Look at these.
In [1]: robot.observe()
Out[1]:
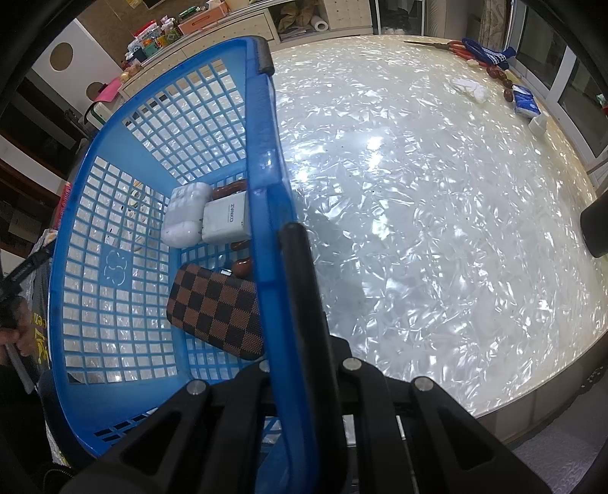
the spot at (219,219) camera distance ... 0.178 m
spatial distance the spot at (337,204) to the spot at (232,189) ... 0.096 m
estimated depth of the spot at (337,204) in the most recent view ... 0.201 m
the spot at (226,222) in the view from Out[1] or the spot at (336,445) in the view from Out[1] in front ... The spot at (336,445) in the view from Out[1]
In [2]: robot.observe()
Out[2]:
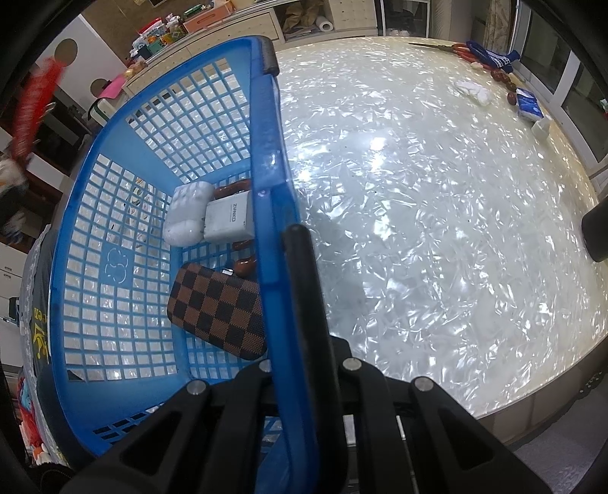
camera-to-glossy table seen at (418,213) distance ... 0.183 m
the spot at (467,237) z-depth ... 0.166 m
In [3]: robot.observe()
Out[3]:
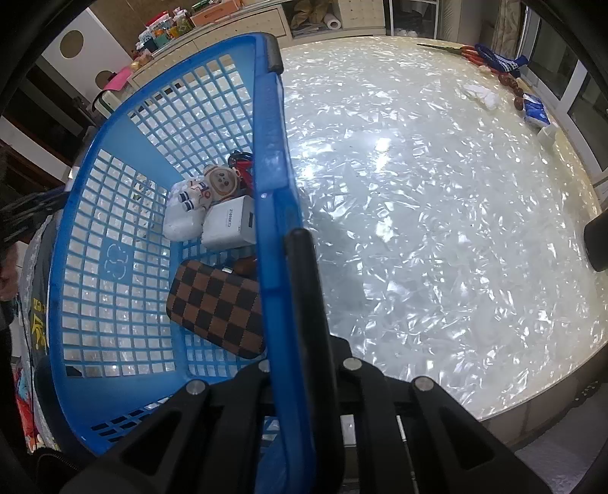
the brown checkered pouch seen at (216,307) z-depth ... 0.178 m
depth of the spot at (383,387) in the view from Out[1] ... 0.066 m
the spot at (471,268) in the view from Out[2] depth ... 0.159 m
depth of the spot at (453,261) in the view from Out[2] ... 0.165 m
